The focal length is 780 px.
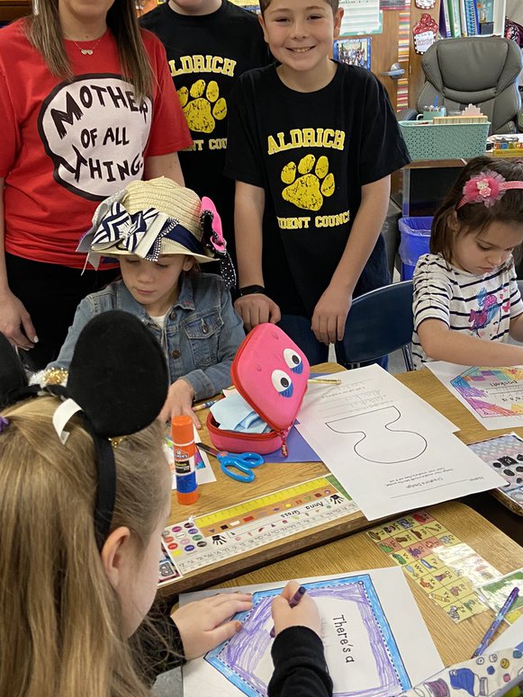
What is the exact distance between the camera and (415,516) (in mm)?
1146

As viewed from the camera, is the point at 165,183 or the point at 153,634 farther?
the point at 165,183

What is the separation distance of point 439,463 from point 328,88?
3.08 ft

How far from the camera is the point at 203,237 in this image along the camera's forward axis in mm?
1549

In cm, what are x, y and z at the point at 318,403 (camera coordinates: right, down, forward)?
(10, 10, 143)

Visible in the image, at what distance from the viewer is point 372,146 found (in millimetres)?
1773

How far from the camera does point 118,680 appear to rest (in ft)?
2.33

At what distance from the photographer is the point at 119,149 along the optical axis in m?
1.65

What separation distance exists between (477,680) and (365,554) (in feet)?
0.98

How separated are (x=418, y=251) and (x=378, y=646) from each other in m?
2.37

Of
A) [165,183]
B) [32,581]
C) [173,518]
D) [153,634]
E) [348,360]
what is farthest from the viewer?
[348,360]

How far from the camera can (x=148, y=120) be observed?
169cm

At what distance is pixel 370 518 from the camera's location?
1108 mm

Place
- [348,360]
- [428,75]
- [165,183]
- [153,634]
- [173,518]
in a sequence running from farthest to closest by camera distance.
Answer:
[428,75] > [348,360] > [165,183] > [173,518] > [153,634]

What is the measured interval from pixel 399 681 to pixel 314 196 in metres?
1.16

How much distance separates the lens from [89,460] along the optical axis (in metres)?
0.67

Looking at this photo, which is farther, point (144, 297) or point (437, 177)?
point (437, 177)

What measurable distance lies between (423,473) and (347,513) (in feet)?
0.49

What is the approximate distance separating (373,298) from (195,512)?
835mm

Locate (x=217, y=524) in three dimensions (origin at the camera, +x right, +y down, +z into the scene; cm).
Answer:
(-6, 25, 112)

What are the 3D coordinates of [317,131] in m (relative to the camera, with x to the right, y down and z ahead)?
(0.13, -0.49, 1.74)

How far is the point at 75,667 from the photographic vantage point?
26.1 inches

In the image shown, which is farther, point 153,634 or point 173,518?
point 173,518
